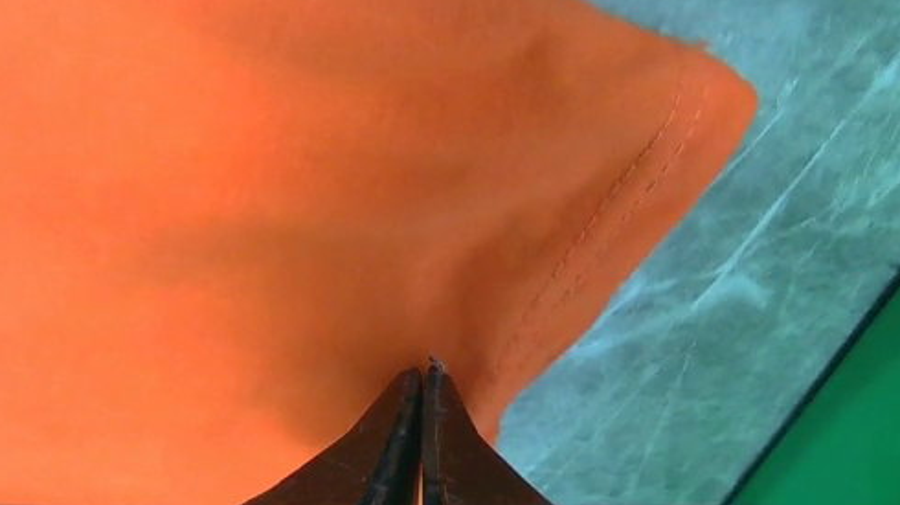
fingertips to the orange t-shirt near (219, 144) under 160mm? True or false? true
